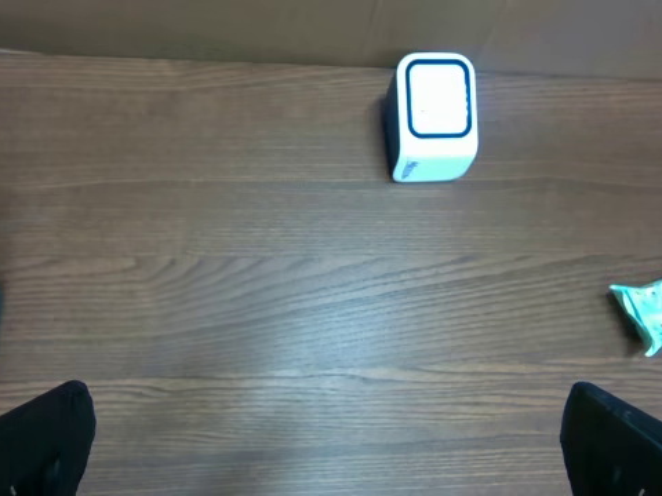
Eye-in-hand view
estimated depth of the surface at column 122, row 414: 41.9 centimetres
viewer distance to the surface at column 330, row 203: 51.4 centimetres
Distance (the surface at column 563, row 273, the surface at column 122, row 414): 50.0 centimetres
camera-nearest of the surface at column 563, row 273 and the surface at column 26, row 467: The surface at column 26, row 467
